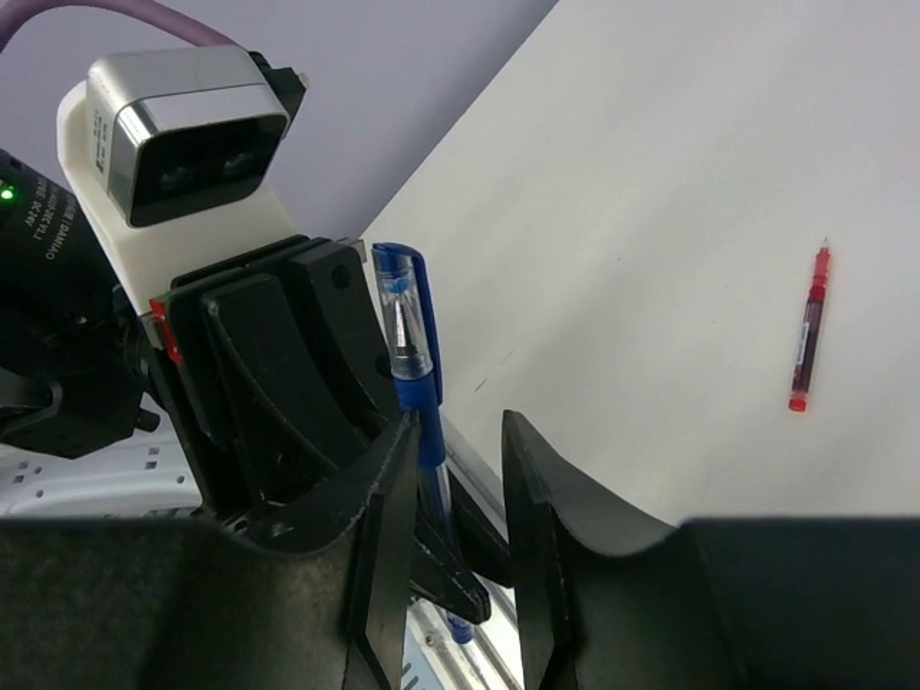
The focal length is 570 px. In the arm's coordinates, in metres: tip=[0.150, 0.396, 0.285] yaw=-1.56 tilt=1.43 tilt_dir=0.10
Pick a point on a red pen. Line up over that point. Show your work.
Red pen: at (802, 370)
Going straight down, the gripper lands at: (701, 568)
Error right in the image: about 0.087 m
Error up in the image: about 0.109 m
Image right, in the arm's axes = (cos(yaw), sin(yaw)) = (cos(-1.56), sin(-1.56)) = (0.011, -1.000)
Image up, in the arm's axes = (-sin(yaw), cos(yaw)) = (1.000, 0.011)
Move = error right * image right + error up * image up = 0.087 * (0.011, -1.000) + 0.109 * (1.000, 0.011) = (0.110, -0.086) m
New position = tip + move = (0.150, 0.396) + (0.110, -0.086) = (0.260, 0.310) m
Distance to move = sqrt(0.110^2 + (-0.086)^2) = 0.140 m
Lined up before the move (within 0.02 m)? 0.140 >= 0.02, so no
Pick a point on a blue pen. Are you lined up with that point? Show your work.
Blue pen: at (407, 308)
Going straight down, the gripper lands at: (701, 568)
Error right in the image: about 0.006 m, ignoring height (the point only appears left of the landing spot because of the viewpoint)
Error up in the image: about 0.016 m
Image right, in the arm's axes = (cos(yaw), sin(yaw)) = (cos(-1.56), sin(-1.56)) = (0.011, -1.000)
Image up, in the arm's axes = (-sin(yaw), cos(yaw)) = (1.000, 0.011)
Move = error right * image right + error up * image up = 0.006 * (0.011, -1.000) + 0.016 * (1.000, 0.011) = (0.016, -0.006) m
New position = tip + move = (0.150, 0.396) + (0.016, -0.006) = (0.166, 0.390) m
Distance to move = sqrt(0.016^2 + (-0.006)^2) = 0.017 m
Lined up (within 0.02 m)? 0.017 < 0.02, so yes
